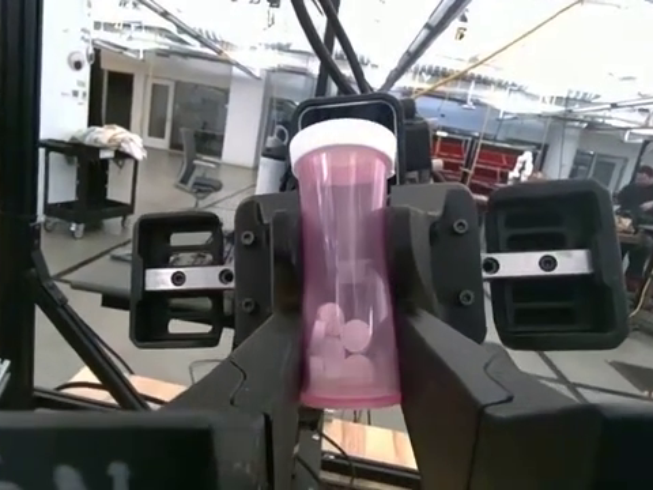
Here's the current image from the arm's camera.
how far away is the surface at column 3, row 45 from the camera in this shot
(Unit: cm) 44.2 cm.
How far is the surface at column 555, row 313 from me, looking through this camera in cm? 16.3 cm.
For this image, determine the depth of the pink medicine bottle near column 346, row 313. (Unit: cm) 10.0 cm.
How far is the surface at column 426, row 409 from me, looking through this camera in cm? 8.4 cm.
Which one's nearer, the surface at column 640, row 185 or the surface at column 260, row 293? The surface at column 260, row 293.
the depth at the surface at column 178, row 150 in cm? 524.9 cm.
